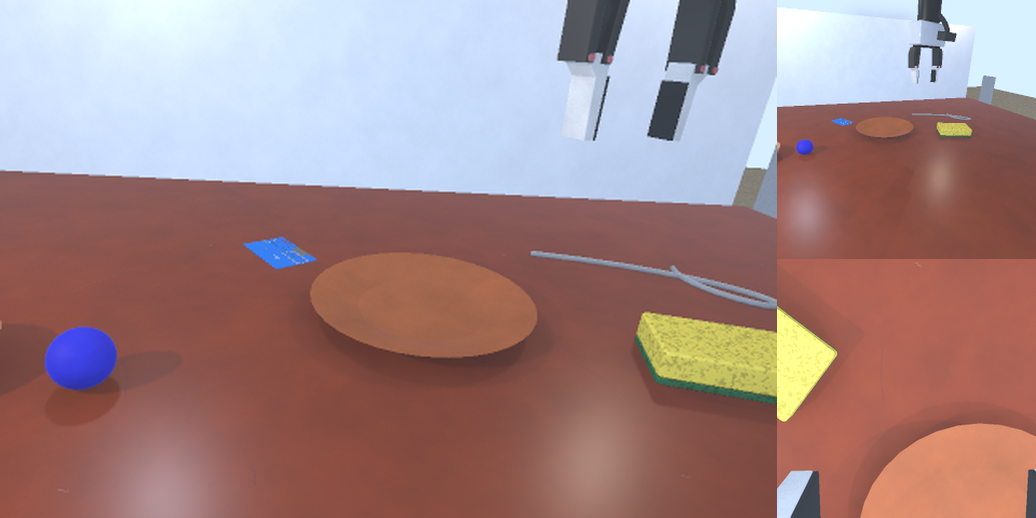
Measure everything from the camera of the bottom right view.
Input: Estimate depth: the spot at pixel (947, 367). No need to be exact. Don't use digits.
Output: Three hundred fifteen millimetres
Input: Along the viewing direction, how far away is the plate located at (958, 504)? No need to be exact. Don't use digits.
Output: Three hundred twenty-nine millimetres
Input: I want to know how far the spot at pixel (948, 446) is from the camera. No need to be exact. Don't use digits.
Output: Three hundred ten millimetres
